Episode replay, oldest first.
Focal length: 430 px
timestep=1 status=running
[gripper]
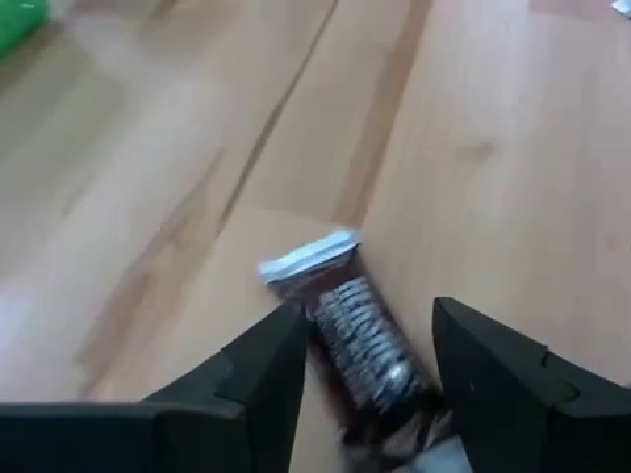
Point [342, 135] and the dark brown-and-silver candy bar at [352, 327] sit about 7.7 cm from each other.
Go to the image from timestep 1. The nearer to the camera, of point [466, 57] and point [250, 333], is point [250, 333].
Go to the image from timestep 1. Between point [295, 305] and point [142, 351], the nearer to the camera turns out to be point [295, 305].
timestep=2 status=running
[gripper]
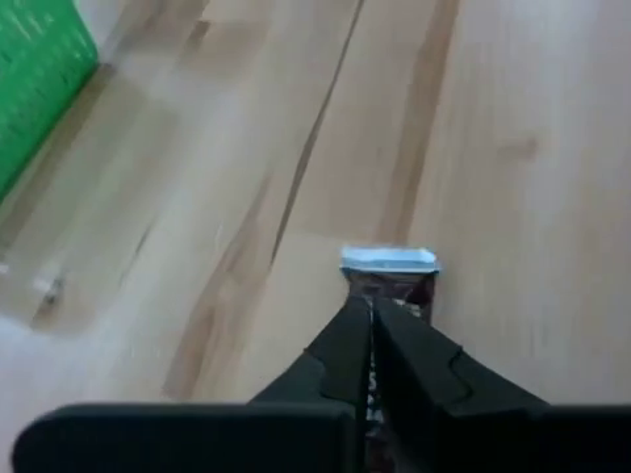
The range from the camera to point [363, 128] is 16.6 cm.
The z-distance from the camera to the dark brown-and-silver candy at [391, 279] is 13.0 cm.
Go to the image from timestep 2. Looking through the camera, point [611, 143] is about 13.7 cm away.
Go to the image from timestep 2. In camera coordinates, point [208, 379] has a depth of 13.5 cm.
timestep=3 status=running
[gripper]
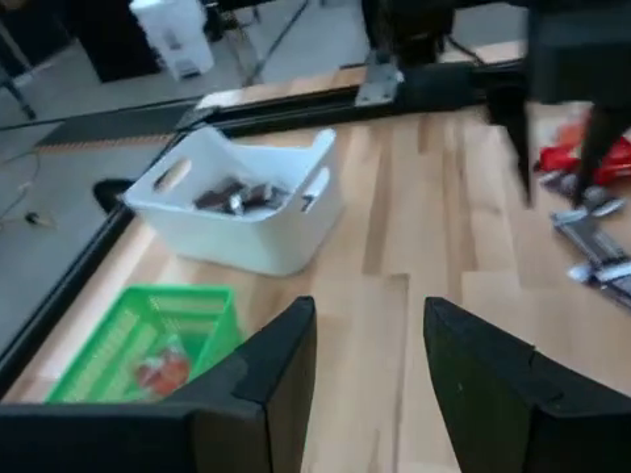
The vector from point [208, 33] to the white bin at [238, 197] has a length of 407.2 cm.
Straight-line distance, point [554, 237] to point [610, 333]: 9.7 cm.
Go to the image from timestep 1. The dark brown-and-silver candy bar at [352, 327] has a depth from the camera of 11.1 cm.
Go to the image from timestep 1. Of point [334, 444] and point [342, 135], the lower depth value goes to point [334, 444].
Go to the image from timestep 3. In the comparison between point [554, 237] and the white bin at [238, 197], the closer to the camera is point [554, 237].
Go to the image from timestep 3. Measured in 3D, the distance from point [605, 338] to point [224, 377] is 30.3 cm.
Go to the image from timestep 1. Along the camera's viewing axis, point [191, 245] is 13.8 cm out.
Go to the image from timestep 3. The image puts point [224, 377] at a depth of 6.5 cm.
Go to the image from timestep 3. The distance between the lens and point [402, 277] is 36.5 cm.
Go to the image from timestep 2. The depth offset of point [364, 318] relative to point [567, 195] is -4.2 cm.
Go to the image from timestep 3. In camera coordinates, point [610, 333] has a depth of 27.9 cm.
